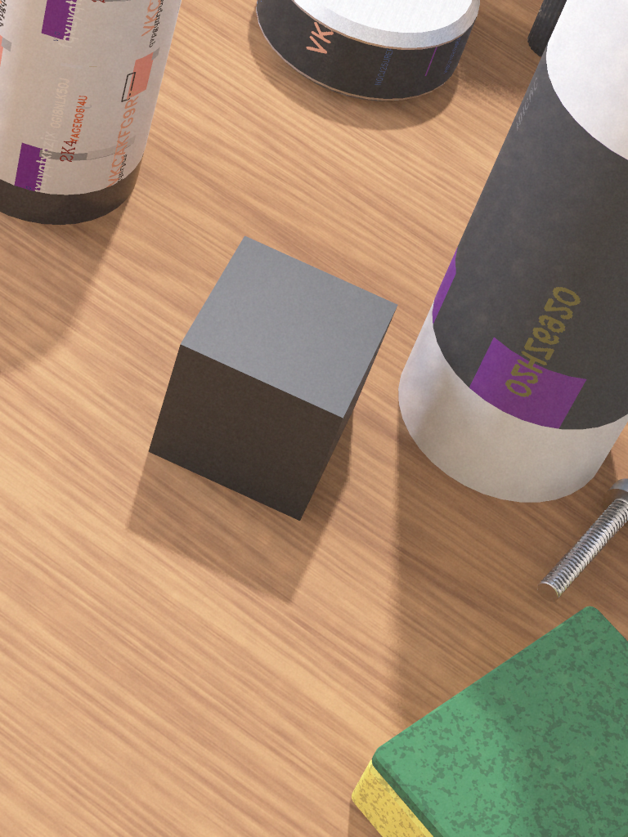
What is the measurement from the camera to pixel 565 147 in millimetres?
523

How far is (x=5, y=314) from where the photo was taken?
2.034ft

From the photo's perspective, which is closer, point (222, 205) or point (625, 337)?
point (625, 337)

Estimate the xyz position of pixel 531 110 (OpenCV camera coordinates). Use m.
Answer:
(0.062, -0.088, 0.537)

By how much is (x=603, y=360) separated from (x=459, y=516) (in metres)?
0.079

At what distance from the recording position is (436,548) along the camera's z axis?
603 millimetres

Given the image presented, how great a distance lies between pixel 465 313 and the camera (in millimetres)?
585

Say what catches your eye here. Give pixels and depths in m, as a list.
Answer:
- cube (270, 377): 0.560 m

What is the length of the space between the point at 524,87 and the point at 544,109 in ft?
0.793

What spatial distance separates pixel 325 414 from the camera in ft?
1.831

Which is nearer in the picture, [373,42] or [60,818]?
[60,818]

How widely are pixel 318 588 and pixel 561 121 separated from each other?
0.536 feet

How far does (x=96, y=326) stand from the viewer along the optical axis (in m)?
0.626

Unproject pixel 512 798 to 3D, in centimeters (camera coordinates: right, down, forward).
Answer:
(5.5, 10.6, 51.8)

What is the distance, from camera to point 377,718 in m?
0.558

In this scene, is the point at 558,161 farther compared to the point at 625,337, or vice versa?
the point at 625,337

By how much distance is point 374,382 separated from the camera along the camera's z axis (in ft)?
2.106

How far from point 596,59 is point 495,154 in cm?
23.1
